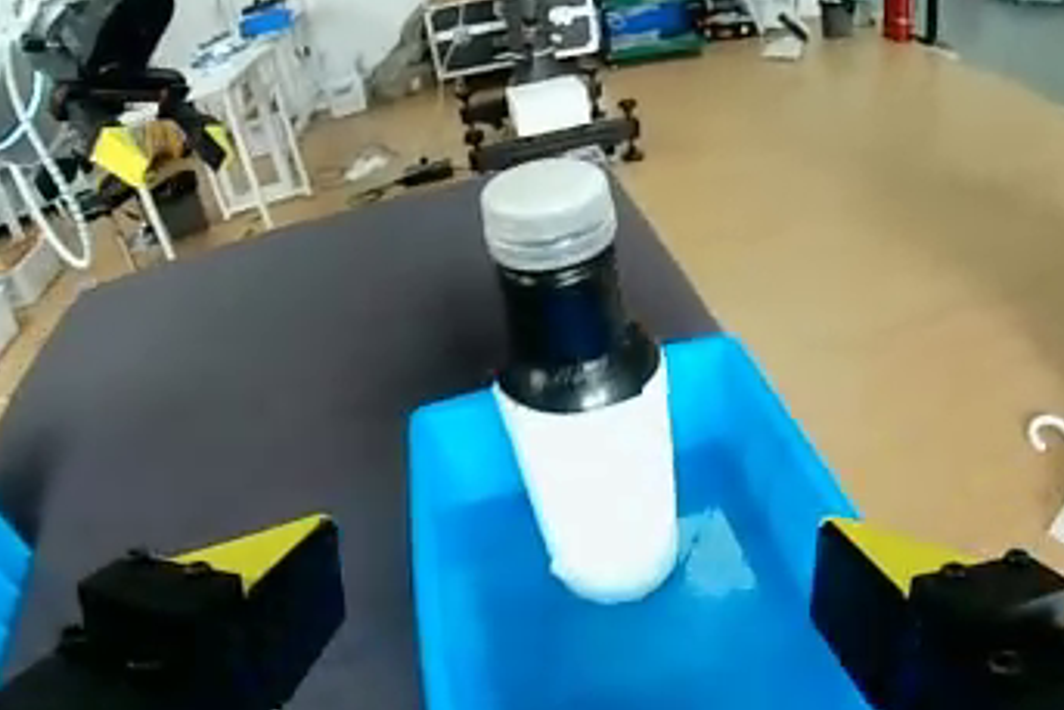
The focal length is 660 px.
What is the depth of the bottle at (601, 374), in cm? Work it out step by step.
Actual span ≈ 5.9 cm
Opposite edges: (501, 406), (658, 357)
Span in pixels = √((658 - 501)² + (406 - 357)²) = 164 px
Depth = focal length · actual span / span in pixels = 660 · 5.9 / 164 = 23.7 cm
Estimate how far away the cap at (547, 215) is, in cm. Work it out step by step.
Actual span ≈ 3.9 cm
Opposite edges: (486, 228), (611, 203)
Span in pixels = √((611 - 486)² + (228 - 203)²) = 127 px
Depth = focal length · actual span / span in pixels = 660 · 3.9 / 127 = 20.3 cm
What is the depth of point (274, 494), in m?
0.37
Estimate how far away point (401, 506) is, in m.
0.36
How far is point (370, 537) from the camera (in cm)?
33.9
